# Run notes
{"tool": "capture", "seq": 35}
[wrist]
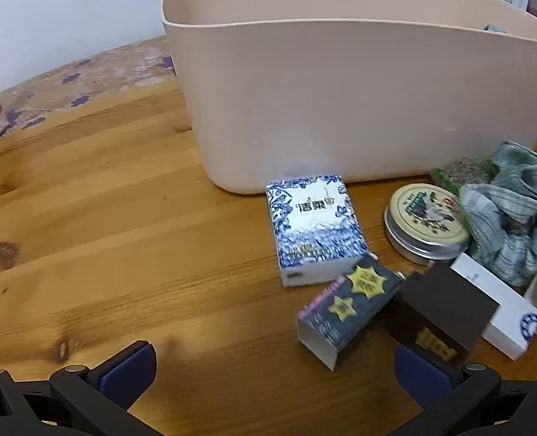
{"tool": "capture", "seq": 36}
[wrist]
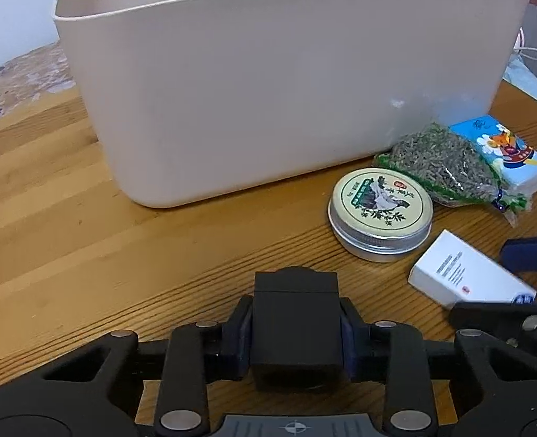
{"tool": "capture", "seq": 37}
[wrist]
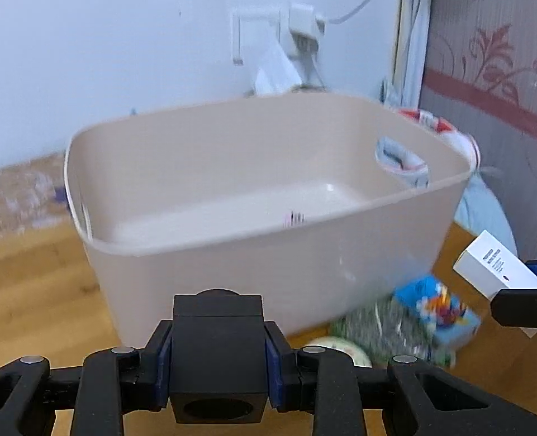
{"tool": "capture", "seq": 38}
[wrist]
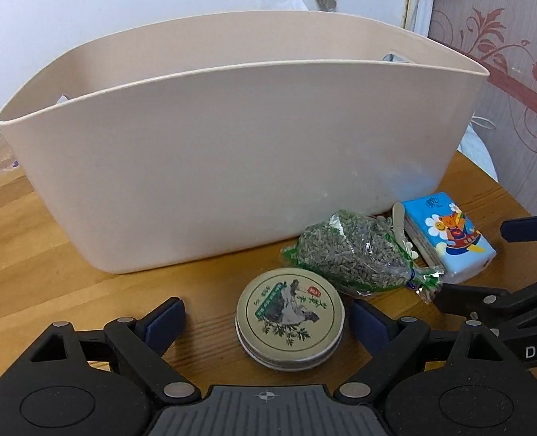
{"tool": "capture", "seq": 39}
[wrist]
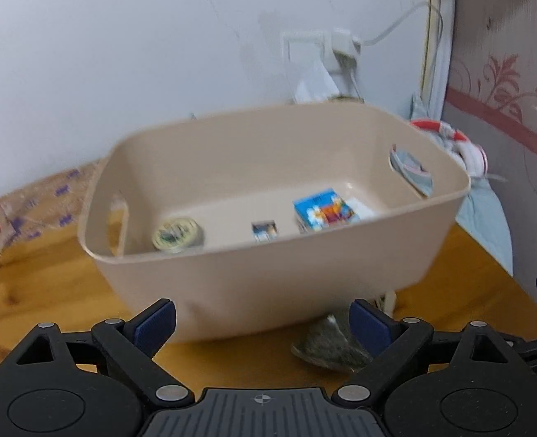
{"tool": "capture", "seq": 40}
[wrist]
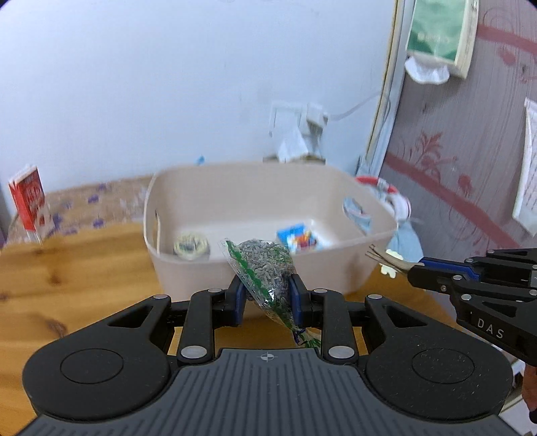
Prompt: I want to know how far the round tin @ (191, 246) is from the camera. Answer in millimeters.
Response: 358

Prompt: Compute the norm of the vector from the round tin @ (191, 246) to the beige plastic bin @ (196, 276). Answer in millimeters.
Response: 154

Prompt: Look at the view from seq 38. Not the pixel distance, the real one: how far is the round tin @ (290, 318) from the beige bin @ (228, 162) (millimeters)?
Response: 75

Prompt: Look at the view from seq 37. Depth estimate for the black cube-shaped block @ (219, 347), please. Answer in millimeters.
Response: 126

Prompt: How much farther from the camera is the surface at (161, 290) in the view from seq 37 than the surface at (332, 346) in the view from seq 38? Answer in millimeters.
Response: 93

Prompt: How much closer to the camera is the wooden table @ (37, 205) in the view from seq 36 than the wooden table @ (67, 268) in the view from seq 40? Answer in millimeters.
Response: 67

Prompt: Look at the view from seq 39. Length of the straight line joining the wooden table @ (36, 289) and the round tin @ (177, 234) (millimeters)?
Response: 197

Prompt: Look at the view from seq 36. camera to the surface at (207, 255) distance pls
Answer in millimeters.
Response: 199

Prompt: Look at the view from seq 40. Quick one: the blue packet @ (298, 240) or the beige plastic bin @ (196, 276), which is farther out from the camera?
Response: blue packet

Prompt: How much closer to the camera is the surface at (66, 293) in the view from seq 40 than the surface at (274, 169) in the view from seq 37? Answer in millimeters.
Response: 193

